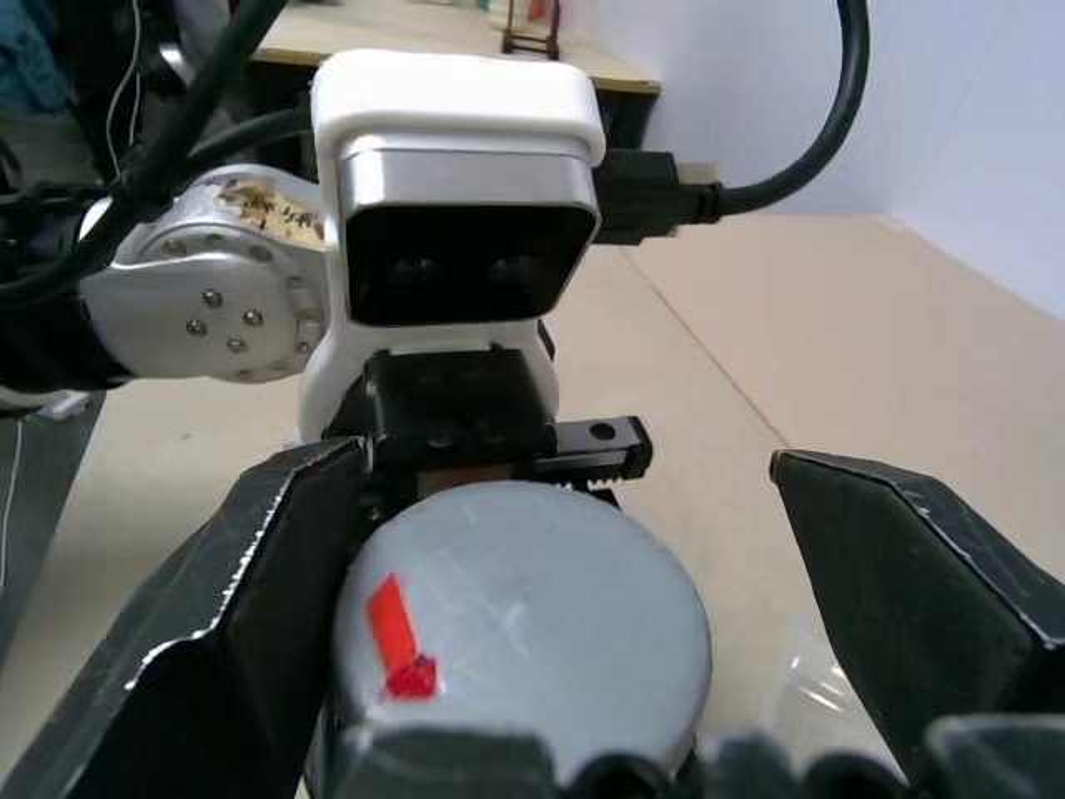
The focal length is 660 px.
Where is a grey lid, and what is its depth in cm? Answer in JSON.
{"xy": [559, 623], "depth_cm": 8.0}
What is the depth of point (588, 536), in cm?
9.2
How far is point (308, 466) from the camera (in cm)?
7.8
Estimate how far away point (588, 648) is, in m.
0.078
